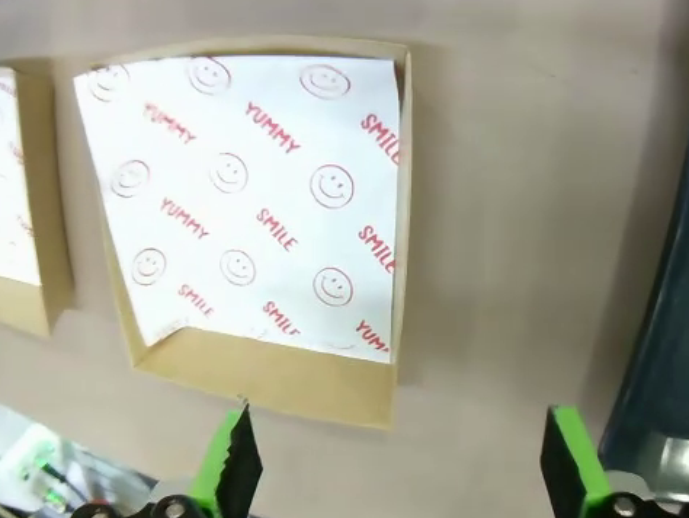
Does the spot at pixel (172, 105) appear closer to the camera than the spot at pixel (667, 64) in this picture? (Y/N)

N

the depth at the spot at pixel (260, 63)? Roughly is fine.

roughly 175 millimeters

Which of these two is further from the camera: the spot at pixel (96, 47), the spot at pixel (387, 463)?

the spot at pixel (387, 463)

What distance separates the spot at pixel (432, 159) from the spot at pixel (172, 105)? Roughly is fine.

roughly 104 millimeters

Tell me the distance from the camera to the spot at pixel (128, 154). Roughly is fine.

roughly 201 millimeters

How far away from the viewer does the spot at pixel (432, 159) sit? Roughly is fine.

roughly 188 millimeters

